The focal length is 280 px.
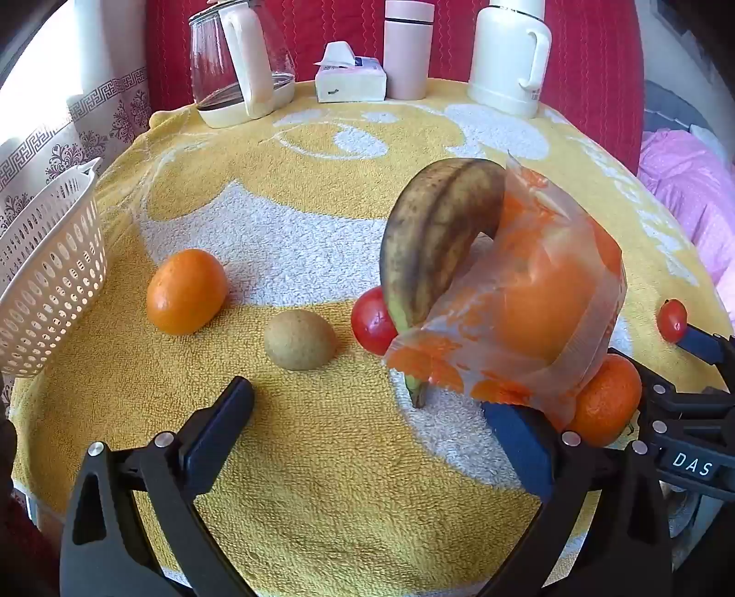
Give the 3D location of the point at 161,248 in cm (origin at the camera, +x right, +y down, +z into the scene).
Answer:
(-14.3, -3.7, 16.1)

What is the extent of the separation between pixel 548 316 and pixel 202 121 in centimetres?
47.8

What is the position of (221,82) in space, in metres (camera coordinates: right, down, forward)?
(-0.185, -0.282, 0.248)

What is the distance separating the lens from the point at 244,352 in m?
0.120

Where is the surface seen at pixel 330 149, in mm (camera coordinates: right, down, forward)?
(-30, -132, 221)

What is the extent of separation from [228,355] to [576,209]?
0.503 feet

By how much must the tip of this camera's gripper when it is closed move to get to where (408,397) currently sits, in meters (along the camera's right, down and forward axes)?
(0.018, 0.004, -0.023)

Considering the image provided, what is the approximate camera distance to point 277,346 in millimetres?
101

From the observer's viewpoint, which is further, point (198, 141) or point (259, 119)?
point (259, 119)

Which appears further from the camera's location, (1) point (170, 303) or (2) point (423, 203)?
(1) point (170, 303)

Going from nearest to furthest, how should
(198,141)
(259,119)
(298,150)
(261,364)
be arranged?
(261,364), (298,150), (198,141), (259,119)

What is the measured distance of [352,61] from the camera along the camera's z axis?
0.299 meters

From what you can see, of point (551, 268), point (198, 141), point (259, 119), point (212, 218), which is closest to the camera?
point (551, 268)

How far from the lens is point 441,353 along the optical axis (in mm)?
76

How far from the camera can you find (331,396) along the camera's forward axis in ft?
0.357

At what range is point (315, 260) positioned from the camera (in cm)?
15.1

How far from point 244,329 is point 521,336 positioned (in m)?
0.116

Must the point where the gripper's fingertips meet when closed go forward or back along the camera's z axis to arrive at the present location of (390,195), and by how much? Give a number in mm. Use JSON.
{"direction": "forward", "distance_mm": 52}

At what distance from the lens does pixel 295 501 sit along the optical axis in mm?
81

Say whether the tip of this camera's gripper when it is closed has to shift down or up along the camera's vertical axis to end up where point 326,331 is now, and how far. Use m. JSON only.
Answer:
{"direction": "up", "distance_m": 0.023}

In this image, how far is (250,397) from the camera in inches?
4.02

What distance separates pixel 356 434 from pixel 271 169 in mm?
207

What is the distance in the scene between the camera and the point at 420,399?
0.334 feet

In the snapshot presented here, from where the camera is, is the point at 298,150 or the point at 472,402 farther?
the point at 298,150

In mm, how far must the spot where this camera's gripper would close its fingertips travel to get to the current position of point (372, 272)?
52

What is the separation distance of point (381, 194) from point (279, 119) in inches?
8.18

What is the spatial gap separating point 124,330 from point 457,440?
7.30 inches
